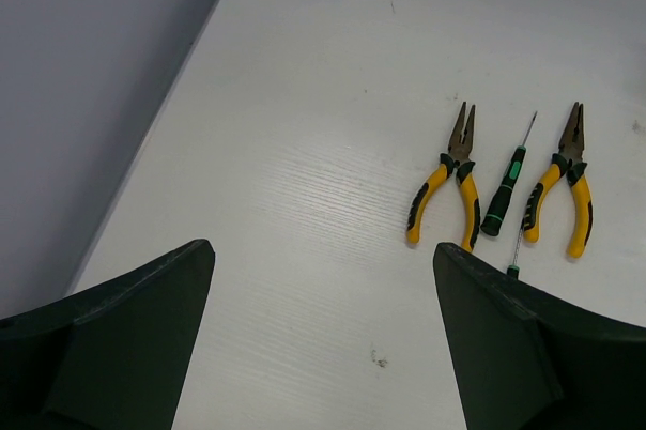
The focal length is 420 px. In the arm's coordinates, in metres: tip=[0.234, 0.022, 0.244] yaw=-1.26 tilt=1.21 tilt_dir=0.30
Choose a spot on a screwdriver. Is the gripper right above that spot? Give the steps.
Screwdriver: pixel (497, 209)
Where the gripper would land: (329, 306)
Offset right in the image ~ 0.157 m
Offset up in the image ~ 0.088 m
Image right, in the arm's axes = (cos(yaw), sin(yaw)) = (cos(-1.26), sin(-1.26)) = (0.306, -0.952)
Image up, in the arm's axes = (-sin(yaw), cos(yaw)) = (0.952, 0.306)
Move = offset right * image right + offset up * image up = 0.157 * (0.306, -0.952) + 0.088 * (0.952, 0.306) = (0.132, -0.123) m
New position = tip + move = (0.234, 0.022) + (0.132, -0.123) = (0.366, -0.101) m
Distance to move = sqrt(0.132**2 + (-0.123)**2) = 0.180 m
Lined up (within 0.02 m)? 0.180 >= 0.02, so no
